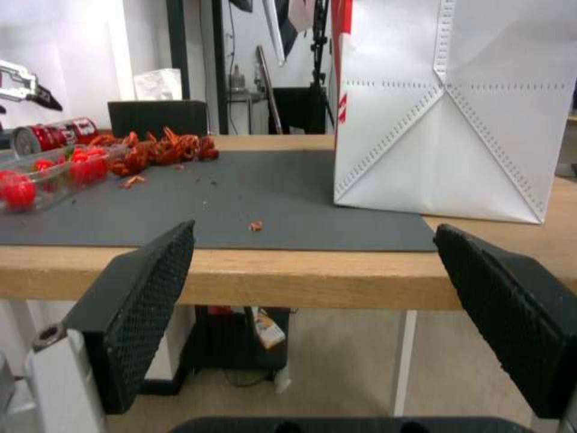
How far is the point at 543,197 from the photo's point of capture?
10.38 inches

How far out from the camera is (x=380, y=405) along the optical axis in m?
1.081

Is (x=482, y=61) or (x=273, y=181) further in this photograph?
(x=273, y=181)

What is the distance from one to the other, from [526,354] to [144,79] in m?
0.892

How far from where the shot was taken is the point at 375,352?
4.268ft

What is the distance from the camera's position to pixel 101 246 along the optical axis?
0.827 feet

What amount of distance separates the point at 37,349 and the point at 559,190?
49.6cm

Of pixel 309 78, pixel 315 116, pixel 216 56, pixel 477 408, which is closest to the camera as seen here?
pixel 477 408

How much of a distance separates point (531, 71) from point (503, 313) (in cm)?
24.8

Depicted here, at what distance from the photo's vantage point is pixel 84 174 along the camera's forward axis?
15.01 inches

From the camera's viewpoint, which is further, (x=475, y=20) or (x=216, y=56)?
(x=216, y=56)

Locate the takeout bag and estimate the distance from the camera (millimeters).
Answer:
(444, 114), 275 millimeters

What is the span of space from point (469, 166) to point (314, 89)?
194.1 centimetres

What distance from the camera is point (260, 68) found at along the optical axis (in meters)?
2.685

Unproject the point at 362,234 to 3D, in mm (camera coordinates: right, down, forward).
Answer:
(65, 12, 260)

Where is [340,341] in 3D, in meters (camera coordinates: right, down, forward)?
(0.241, 0.438, 1.359)

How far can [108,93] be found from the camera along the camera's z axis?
0.808 meters

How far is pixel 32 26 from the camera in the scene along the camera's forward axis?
2.673 ft
